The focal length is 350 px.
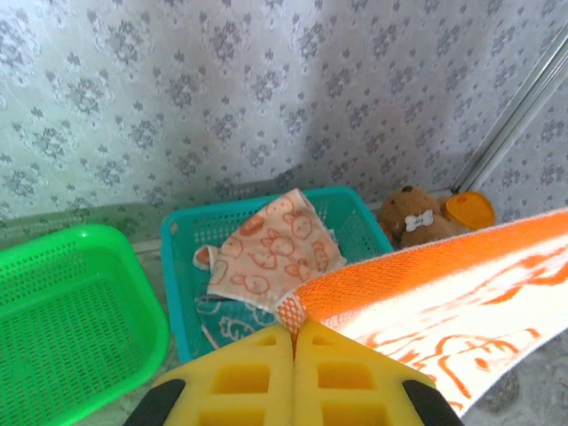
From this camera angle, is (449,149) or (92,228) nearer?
(92,228)

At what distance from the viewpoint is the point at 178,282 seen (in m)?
0.50

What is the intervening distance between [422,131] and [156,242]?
558 mm

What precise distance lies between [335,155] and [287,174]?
0.10 meters

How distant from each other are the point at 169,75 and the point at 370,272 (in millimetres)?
427

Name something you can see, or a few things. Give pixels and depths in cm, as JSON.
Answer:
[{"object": "pale peach towel", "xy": [269, 250], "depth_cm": 59.9}, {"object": "teal towel", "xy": [226, 318], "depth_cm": 53.8}, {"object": "orange lid", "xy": [470, 210], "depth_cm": 67.2}, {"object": "teal basket", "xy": [182, 266], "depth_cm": 55.3}, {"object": "green basket", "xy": [62, 311], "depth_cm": 53.2}]

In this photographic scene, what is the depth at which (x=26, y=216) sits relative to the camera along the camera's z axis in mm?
530

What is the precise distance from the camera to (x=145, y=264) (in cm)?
61.5

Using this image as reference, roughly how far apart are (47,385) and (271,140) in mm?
476

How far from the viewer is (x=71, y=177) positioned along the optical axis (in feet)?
1.66

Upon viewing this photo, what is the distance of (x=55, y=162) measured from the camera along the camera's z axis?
0.48 meters

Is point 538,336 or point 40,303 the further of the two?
point 40,303

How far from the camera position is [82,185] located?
522 millimetres

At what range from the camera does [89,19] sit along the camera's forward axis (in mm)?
365

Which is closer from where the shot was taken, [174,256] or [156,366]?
[156,366]

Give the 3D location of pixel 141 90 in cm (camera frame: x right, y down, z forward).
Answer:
(-18.7, -15.7, 44.1)

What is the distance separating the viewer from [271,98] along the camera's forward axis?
1.685ft

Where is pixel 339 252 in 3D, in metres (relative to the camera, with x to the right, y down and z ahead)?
(0.097, 0.074, 0.664)
